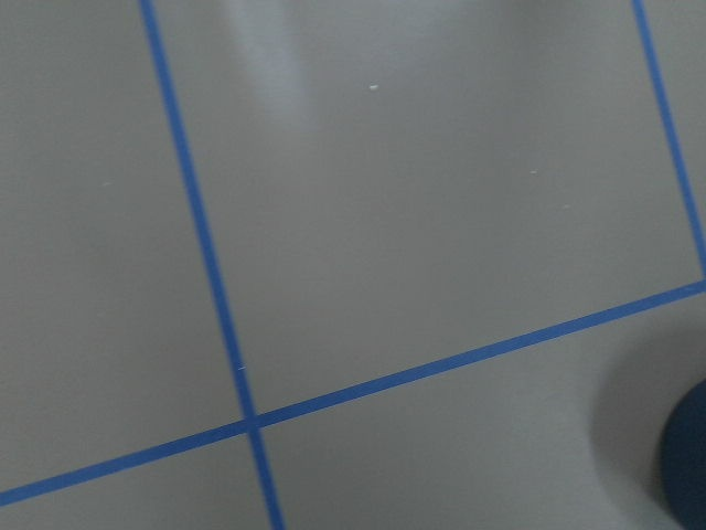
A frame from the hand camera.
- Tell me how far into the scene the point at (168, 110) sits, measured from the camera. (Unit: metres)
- 0.389 m
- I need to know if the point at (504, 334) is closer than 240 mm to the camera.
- no
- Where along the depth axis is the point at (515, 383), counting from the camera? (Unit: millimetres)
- 418 mm
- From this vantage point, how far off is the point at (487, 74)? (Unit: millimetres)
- 419 mm
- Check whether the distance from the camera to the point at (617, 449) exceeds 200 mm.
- yes
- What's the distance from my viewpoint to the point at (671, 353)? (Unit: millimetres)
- 436 mm
